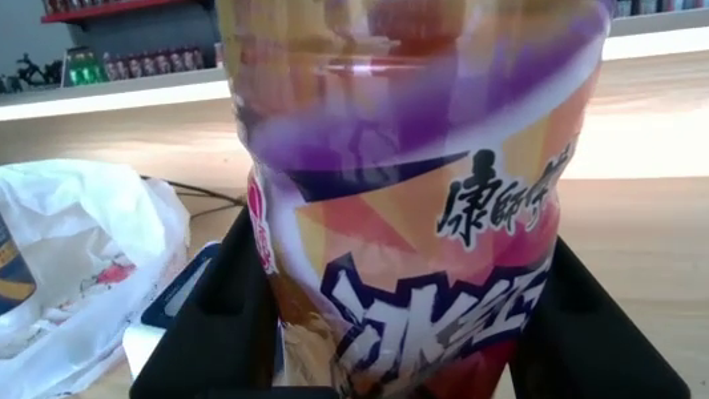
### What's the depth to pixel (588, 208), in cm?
44.9 cm.

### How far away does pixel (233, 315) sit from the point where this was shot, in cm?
Roughly 8.1 cm from the viewpoint.

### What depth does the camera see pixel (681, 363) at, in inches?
Pixel (681, 363) sits about 10.9 in away.

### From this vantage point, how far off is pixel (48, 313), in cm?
Estimated at 42.1 cm.

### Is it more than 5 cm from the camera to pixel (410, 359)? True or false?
true

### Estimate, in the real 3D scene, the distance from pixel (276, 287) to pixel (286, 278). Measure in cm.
They're about 0.8 cm apart.

